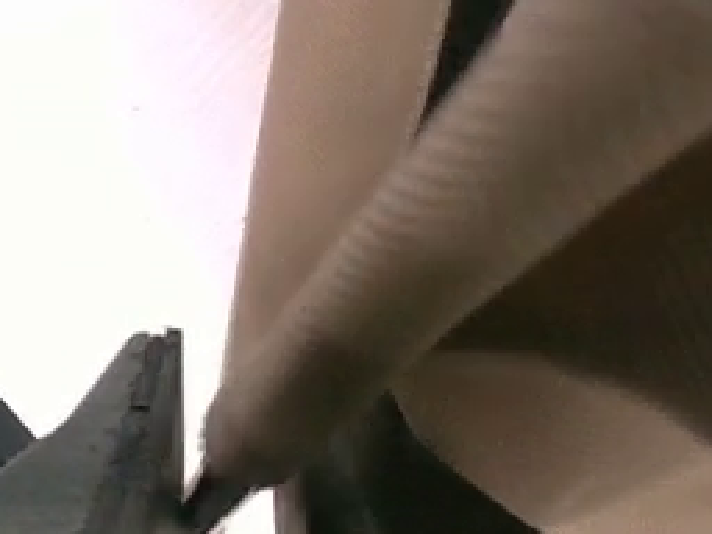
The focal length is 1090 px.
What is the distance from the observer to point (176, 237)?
10.97 inches

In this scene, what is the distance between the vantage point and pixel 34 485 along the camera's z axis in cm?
9.0

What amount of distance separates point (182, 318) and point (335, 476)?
19.0 cm

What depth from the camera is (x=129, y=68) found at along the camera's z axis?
0.279 m

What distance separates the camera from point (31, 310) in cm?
28.6

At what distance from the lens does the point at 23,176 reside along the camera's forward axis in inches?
11.21

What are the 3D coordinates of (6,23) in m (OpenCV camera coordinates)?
(-0.095, -0.066, 0.284)

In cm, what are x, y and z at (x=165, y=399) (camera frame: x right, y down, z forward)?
(-2.0, 1.4, 11.2)

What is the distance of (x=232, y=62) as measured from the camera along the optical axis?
27.5 centimetres

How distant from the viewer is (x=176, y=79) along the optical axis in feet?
0.909

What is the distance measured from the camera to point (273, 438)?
9.5 cm

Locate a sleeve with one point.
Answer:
(546, 93)
